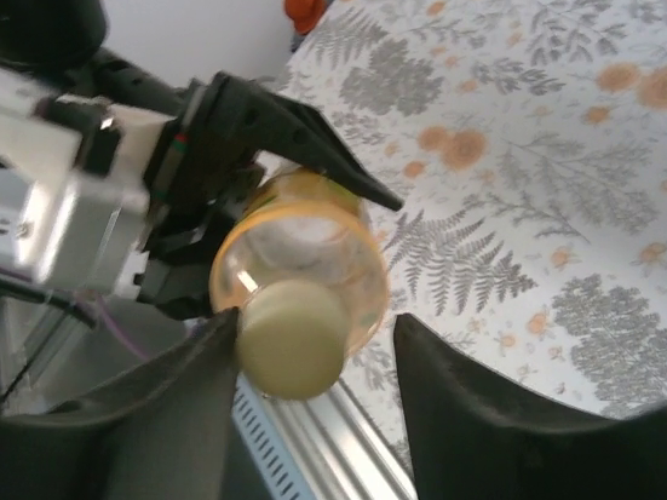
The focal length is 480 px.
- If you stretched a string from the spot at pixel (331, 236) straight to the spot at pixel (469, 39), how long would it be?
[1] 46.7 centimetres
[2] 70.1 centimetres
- 1
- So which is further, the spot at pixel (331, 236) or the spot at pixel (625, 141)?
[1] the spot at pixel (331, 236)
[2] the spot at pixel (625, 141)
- 2
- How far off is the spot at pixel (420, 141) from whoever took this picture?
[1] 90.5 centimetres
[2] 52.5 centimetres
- 2
